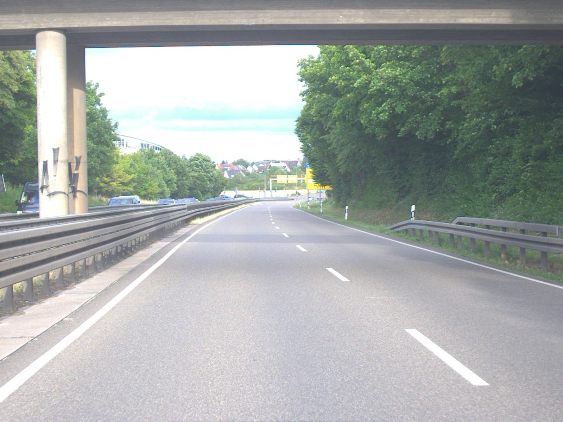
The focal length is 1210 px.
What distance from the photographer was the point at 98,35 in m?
26.4

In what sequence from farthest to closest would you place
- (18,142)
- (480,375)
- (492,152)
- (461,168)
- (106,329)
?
(18,142) → (461,168) → (492,152) → (106,329) → (480,375)

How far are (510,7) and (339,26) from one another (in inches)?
131

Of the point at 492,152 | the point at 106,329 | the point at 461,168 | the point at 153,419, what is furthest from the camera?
the point at 461,168

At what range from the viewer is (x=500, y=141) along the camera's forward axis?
169 ft

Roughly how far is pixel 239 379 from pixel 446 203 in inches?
2175

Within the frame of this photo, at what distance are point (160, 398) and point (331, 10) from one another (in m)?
15.4

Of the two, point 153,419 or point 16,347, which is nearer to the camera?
point 153,419

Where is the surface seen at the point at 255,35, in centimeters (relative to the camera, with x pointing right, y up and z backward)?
(-56, 380, -2626)

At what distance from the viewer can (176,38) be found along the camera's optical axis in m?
26.3

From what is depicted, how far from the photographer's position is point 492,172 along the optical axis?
52.7m

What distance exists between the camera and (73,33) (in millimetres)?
23981

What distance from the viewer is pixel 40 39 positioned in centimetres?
2654

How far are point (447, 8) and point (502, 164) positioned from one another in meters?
29.6

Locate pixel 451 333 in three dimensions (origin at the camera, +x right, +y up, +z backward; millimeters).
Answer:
(1860, -1333, -13170)

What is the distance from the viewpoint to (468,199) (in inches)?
2154

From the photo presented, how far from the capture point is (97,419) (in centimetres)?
815

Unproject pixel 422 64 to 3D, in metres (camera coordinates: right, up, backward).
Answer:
(6.47, 6.67, -55.40)

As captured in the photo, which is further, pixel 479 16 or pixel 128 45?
pixel 128 45

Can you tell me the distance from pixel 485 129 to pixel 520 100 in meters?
9.11

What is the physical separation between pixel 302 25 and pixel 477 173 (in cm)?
3682

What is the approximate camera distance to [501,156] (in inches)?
1988

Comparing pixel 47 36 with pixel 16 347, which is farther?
pixel 47 36
